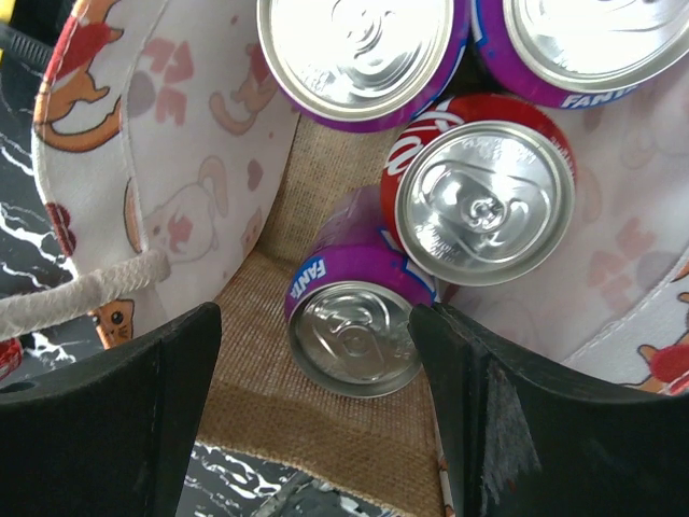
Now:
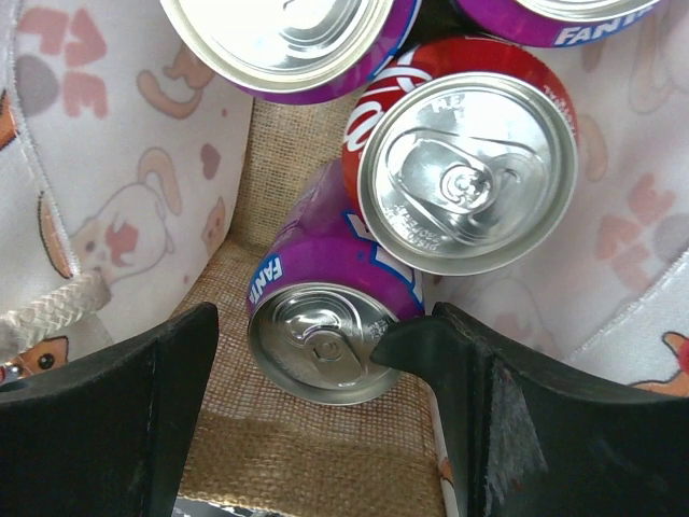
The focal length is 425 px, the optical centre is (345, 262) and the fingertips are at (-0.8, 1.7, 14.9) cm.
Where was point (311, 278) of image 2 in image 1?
[352, 278]
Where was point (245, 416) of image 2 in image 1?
[272, 394]
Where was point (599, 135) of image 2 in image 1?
[595, 183]
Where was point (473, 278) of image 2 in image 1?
[482, 293]
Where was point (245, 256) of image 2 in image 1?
[271, 266]
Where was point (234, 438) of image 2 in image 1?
[263, 409]
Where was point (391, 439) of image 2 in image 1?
[398, 431]
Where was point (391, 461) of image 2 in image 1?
[399, 448]
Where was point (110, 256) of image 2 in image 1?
[169, 242]
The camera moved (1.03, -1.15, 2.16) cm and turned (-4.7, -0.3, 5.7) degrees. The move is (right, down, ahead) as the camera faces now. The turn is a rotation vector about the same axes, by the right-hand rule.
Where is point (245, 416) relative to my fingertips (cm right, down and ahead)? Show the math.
Match in image 1: (272, 394)
Lens distortion: small
Without the rotation = (272, 394) rotated by (4.7, 0.3, -5.7) degrees = (287, 363)
Shift in y = 363 − 416 = -53 px
Pixels from centre = 363 − 262 = 101 px
Depth = (focal length × move down − pixels from centre × move ahead) / shift = (425 × (-1.15) − 101 × 2.16) / (-53) = (-488.75 − 218.16) / (-53) = -706.91 / (-53) = 13.3 cm
Right of the camera = (x − centre x) × depth / focal length = (245 − 345) × 13.3 / 425 = -3.1 cm
Down from the camera = (y − centre y) × depth / focal length = (416 − 262) × 13.3 / 425 = 4.8 cm
Offset = (right, down, depth) − fingertips = (-3.1, 4.8, 13.3) − (-0.8, 1.7, 14.9) = (-2.3, 3.1, -1.6) cm
If I closed now, would that point be between the fingertips? maybe
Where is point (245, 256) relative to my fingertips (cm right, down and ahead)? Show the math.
Match in image 1: (271, 266)
Lens distortion: small
Without the rotation = (271, 266) rotated by (4.7, 0.3, -5.7) degrees = (272, 238)
Shift in x = 272 − 245 = 27 px
Pixels from centre = 272 − 345 = -73 px
Depth = (focal length × move right − pixels from centre × move ahead) / shift = (425 × 1.03 − (-73) × 2.16) / 27 = (437.75 − (-157.68)) / 27 = 595.43 / 27 = 22.1 cm
Right of the camera = (x − centre x) × depth / focal length = (245 − 345) × 22.1 / 425 = -5.2 cm
Down from the camera = (y − centre y) × depth / focal length = (256 − 262) × 22.1 / 425 = -0.3 cm
Offset = (right, down, depth) − fingertips = (-5.2, -0.3, 22.1) − (-0.8, 1.7, 14.9) = (-4.4, -2.0, 7.2) cm
If I closed now, would that point be between the fingertips? no
